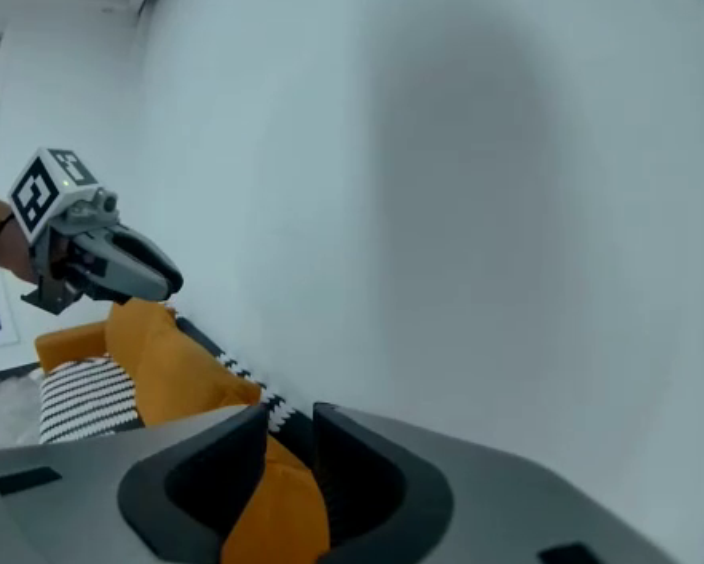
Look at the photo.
Prompt: Could you estimate how far pixel (291, 256) is from the camera? Use a full sentence.
Response: Measured from the camera, pixel (291, 256) is 45.3 centimeters away.

Prompt: For this image, is pixel (406, 246) less than 17 centimeters away from the camera? Yes or no?
Response: No

Prompt: How much distance separates the camera from pixel (133, 176)? Use a full sentence.
Response: From where the picture was taken, pixel (133, 176) is about 108.8 centimeters away.

Prompt: Depth order question: does pixel (265, 382) come after pixel (139, 138) going away from the camera? Yes or no?
Response: No

Prompt: I need to know: is pixel (404, 197) nearer the camera than pixel (206, 371) is? Yes or no?
Response: Yes

Prompt: Please determine how far apart pixel (206, 371) and pixel (404, 197) are. Use a full sentence.
Response: Taking depth into account, pixel (206, 371) and pixel (404, 197) are 51.7 centimeters apart.

